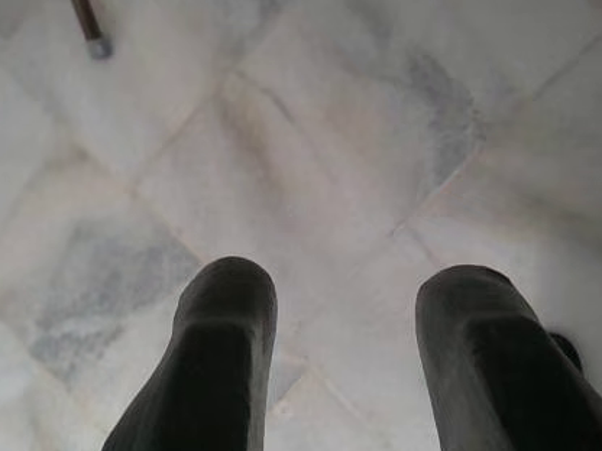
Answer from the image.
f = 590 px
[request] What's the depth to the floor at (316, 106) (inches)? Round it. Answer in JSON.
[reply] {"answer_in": 26}
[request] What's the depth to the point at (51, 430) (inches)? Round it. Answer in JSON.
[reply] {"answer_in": 28}
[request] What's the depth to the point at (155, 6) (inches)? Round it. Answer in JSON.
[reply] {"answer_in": 29}
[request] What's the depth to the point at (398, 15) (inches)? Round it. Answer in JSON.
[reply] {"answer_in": 26}
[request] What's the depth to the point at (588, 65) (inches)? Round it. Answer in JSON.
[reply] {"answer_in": 24}
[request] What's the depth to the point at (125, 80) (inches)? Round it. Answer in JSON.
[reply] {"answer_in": 29}
